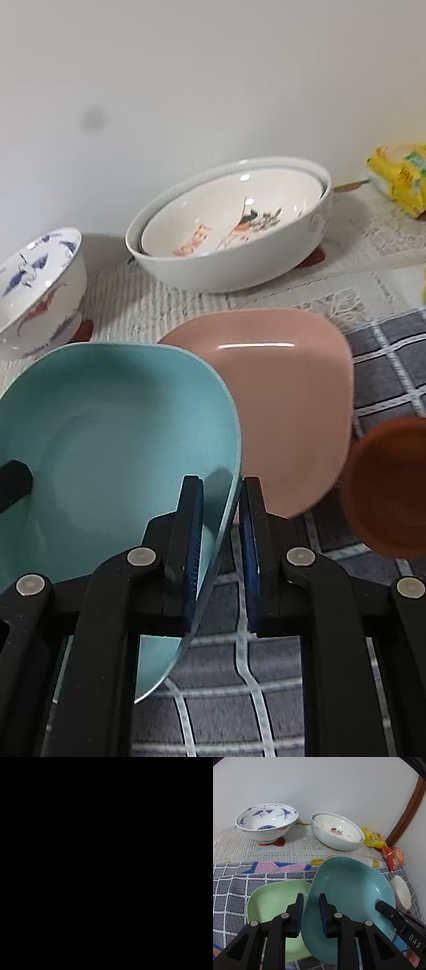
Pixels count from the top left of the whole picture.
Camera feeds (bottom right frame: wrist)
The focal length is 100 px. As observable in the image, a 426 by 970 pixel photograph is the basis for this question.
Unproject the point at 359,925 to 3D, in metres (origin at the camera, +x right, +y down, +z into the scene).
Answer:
(0.034, 0.050, 0.066)

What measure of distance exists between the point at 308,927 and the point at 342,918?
0.04 m

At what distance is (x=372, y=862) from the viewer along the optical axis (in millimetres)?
349

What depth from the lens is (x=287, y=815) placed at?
0.954ft

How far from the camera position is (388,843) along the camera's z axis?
2.052 feet

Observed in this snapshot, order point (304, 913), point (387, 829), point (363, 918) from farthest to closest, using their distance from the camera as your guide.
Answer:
1. point (387, 829)
2. point (363, 918)
3. point (304, 913)

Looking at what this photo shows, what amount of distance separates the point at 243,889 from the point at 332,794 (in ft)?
1.38

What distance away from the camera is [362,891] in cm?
15.4

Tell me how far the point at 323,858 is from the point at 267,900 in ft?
0.60

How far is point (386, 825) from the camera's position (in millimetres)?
525

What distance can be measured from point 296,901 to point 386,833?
752 millimetres

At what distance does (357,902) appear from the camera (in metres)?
0.14

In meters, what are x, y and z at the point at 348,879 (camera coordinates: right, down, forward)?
(0.047, 0.025, 0.158)

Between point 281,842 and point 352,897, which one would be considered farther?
point 281,842

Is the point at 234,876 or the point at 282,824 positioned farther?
the point at 282,824

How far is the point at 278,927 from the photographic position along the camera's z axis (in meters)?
0.06

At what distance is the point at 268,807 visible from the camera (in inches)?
10.93
